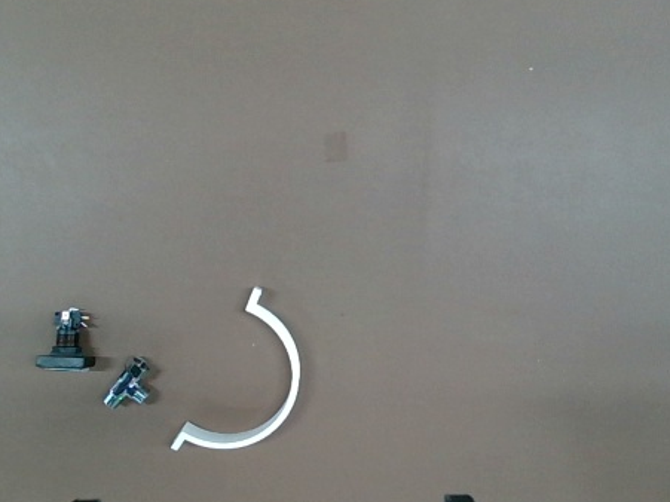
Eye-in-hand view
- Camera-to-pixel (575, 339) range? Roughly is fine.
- It's about 24 in away.
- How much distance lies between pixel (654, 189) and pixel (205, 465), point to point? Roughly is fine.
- Looks like 22 in.
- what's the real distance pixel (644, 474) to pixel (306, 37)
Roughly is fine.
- Approximately 23 in.
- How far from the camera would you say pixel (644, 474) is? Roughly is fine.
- Roughly 25 in.
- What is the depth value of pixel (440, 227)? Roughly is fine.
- Roughly 24 in.
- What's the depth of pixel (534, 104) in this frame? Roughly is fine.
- Somewhere near 24 in.
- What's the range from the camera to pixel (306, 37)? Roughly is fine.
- It's about 23 in away.
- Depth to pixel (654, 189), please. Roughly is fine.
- It's about 24 in away.
